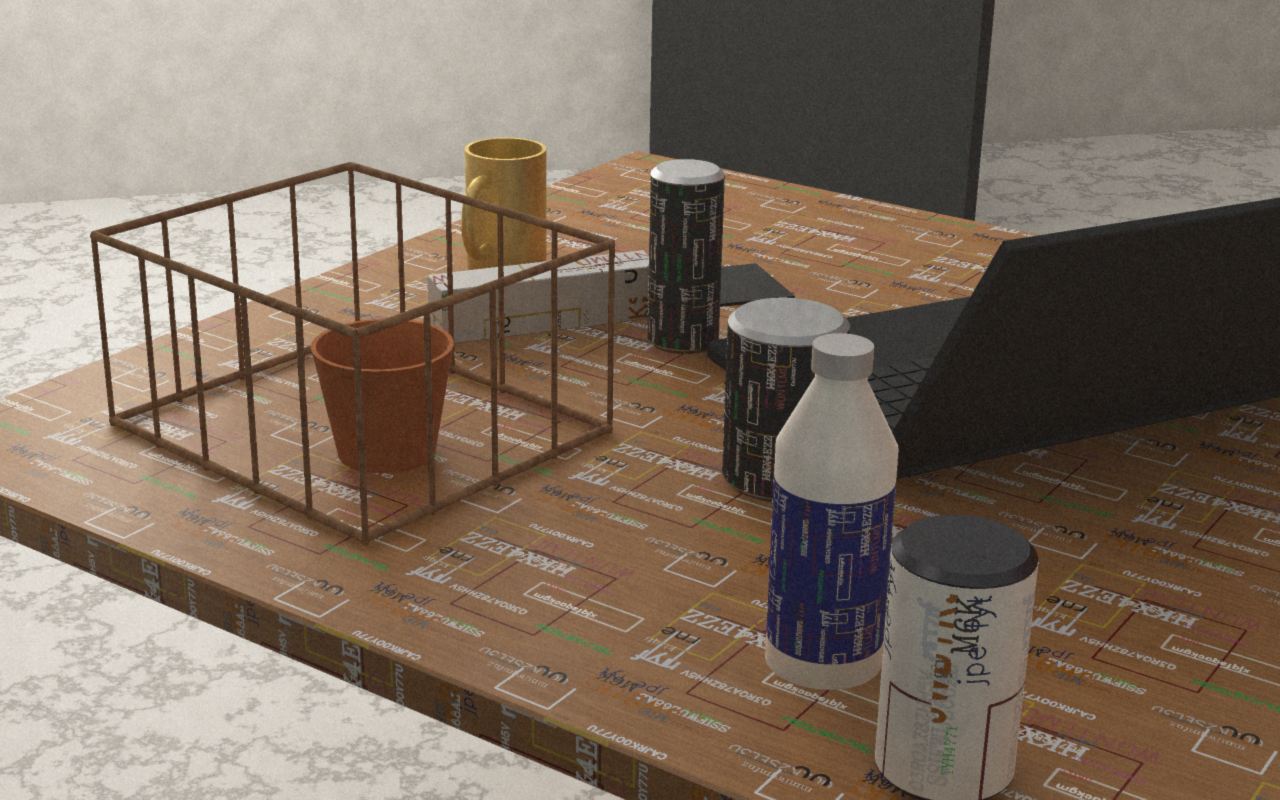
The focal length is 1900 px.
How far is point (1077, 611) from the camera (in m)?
1.051
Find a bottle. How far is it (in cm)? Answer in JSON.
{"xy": [832, 525], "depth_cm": 93.5}
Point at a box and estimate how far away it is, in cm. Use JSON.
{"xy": [535, 297], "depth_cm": 140.8}
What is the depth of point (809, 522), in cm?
93.8
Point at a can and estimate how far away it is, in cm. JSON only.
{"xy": [685, 255], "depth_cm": 135.3}
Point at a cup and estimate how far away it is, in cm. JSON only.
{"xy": [383, 393], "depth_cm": 116.3}
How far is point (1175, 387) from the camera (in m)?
1.256
